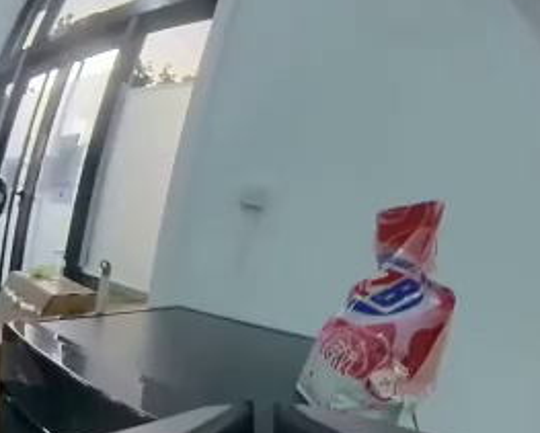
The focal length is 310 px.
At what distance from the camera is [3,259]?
2.169 meters

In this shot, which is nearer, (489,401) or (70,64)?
(489,401)

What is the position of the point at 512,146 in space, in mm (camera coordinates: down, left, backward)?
(-248, -804, -885)

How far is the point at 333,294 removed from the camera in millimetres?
982

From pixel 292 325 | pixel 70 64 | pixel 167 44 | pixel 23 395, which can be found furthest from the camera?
pixel 70 64

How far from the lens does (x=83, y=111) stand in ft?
7.251

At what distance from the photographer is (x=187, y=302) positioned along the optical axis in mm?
1152

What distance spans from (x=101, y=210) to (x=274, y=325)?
148.9cm

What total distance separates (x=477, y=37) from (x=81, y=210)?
2.377 meters

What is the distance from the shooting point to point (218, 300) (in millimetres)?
1112

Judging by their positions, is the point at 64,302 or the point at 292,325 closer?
the point at 292,325

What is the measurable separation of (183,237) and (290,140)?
0.563 m

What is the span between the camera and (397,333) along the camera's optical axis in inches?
10.53

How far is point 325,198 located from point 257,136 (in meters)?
0.370

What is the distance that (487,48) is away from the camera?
0.970 m

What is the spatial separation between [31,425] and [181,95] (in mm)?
1881

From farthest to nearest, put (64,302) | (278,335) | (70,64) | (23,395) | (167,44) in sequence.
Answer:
(70,64) → (167,44) → (64,302) → (278,335) → (23,395)

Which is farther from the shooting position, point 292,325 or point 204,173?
point 204,173

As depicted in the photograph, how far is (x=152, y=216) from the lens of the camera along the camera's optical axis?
1723 millimetres

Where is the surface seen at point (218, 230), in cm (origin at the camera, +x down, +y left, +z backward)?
(5.4, 19.6, -116.9)

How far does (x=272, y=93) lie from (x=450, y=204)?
2.565ft

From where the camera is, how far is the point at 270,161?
1.155 m

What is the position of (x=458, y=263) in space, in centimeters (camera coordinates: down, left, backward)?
(13.7, -58.9, -87.4)
